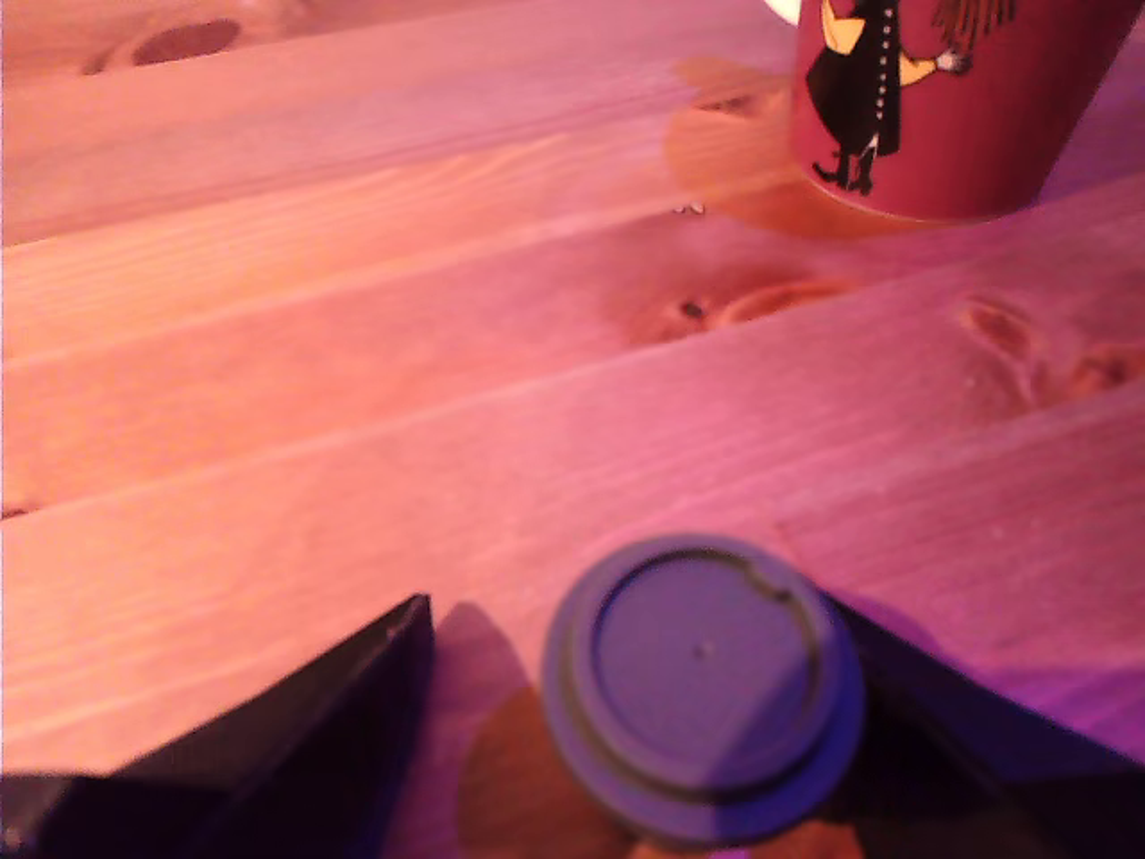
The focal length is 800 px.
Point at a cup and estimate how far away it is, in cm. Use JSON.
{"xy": [705, 698], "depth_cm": 8.6}
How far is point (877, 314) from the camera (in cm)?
18.7
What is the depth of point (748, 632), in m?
0.091
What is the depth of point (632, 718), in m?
0.086
